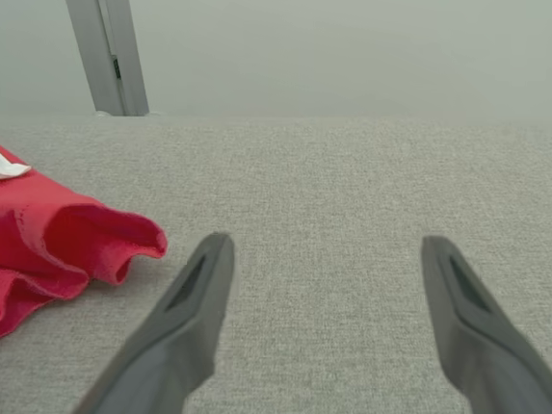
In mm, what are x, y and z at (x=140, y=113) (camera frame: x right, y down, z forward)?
(-202, -140, 726)

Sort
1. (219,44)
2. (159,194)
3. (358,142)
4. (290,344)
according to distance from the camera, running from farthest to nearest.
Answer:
(219,44)
(358,142)
(159,194)
(290,344)

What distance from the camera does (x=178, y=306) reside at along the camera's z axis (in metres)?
0.087

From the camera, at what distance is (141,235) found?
0.717ft

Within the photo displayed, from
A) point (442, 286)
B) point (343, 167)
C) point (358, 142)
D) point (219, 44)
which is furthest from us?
point (219, 44)

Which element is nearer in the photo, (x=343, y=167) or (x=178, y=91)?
(x=343, y=167)

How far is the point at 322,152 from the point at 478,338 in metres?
0.280

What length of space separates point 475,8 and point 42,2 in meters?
0.578

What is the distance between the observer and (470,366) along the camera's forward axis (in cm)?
7.8

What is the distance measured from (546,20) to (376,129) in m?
0.431

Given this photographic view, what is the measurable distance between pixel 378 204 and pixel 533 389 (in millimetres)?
228

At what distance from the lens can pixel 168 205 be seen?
0.940ft

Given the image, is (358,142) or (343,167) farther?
(358,142)

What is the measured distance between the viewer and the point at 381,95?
0.706 metres

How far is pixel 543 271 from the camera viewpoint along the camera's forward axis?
0.245 meters

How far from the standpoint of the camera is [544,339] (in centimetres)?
20.8

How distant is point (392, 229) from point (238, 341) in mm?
113

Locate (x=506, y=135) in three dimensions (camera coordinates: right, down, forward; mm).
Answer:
(197, -61, 393)

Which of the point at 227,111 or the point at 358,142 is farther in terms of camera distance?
the point at 227,111

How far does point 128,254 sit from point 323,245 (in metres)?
0.101

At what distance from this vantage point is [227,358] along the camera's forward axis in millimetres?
200

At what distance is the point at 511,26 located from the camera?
25.42 inches

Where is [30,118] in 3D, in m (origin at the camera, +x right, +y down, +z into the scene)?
(-0.209, -0.075, 0.418)
